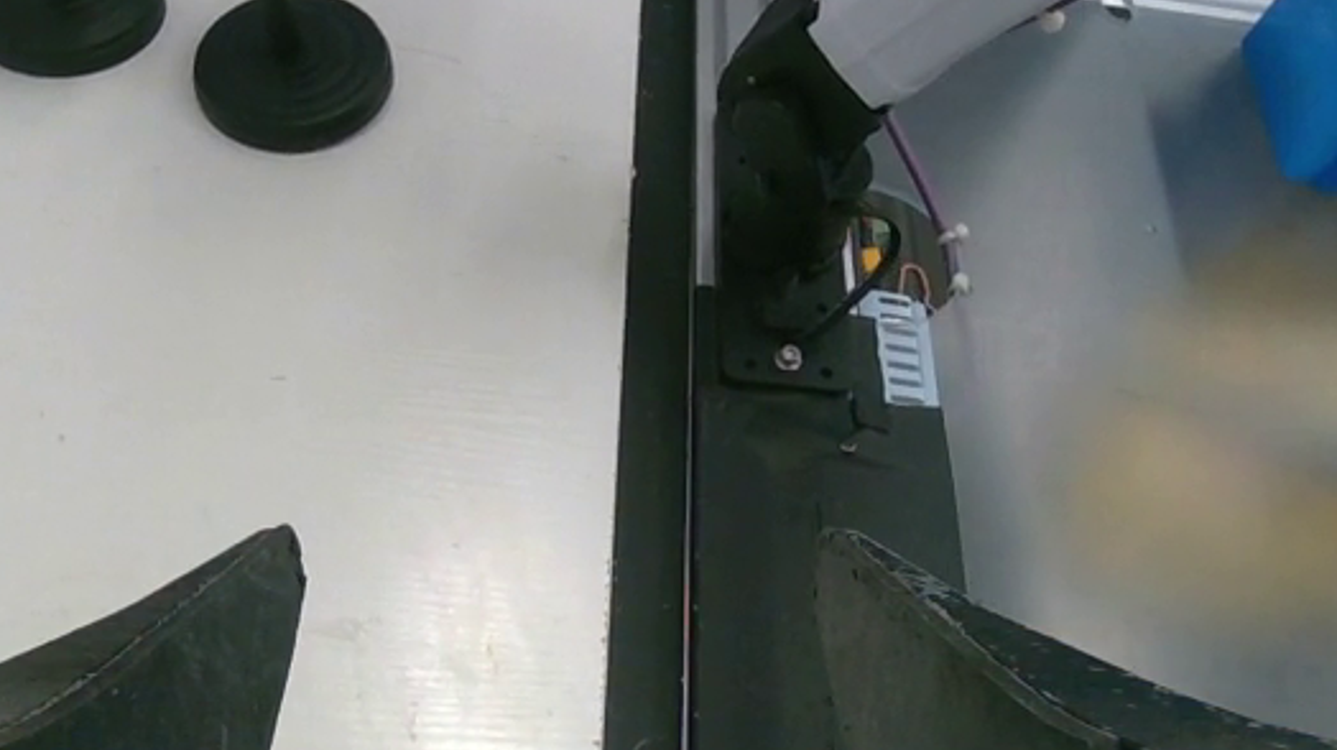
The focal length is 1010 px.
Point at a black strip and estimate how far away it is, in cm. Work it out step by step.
Location: (651, 447)
Endpoints: (615, 489), (683, 490)
Apparent span = sqrt((683 - 615)**2 + (490 - 489)**2) = 68 px
True span ~ 3.3 cm
Depth = focal length * true span / apparent span = 1010 * 3.3 / 68 = 49.0 cm
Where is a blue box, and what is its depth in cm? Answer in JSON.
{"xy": [1315, 39], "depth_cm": 61.3}
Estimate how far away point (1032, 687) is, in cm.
8.7
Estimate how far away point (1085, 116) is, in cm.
64.0
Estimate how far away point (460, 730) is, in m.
0.418
